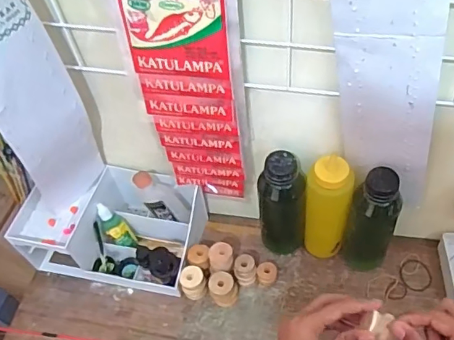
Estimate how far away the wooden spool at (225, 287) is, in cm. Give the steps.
Edges: (223, 271), (223, 307)
Physical span ~ 5.1 cm
Span in the image = 307 - 271 = 36 px
Focal length ~ 480 px
Depth = focal length * physical span / span in the image = 480 * 5.1 / 36 = 68.0 cm
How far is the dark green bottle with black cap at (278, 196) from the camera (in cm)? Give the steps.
Edges: (281, 149), (281, 255)
Physical span ~ 14.5 cm
Span in the image = 255 - 149 = 106 px
Depth = focal length * physical span / span in the image = 480 * 14.5 / 106 = 65.7 cm
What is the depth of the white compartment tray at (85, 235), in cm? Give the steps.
Edges: (21, 206), (200, 239)
Physical span ~ 26.8 cm
Span in the image = sqrt((200 - 21)**2 + (239 - 206)**2) = 182 px
Depth = focal length * physical span / span in the image = 480 * 26.8 / 182 = 70.7 cm
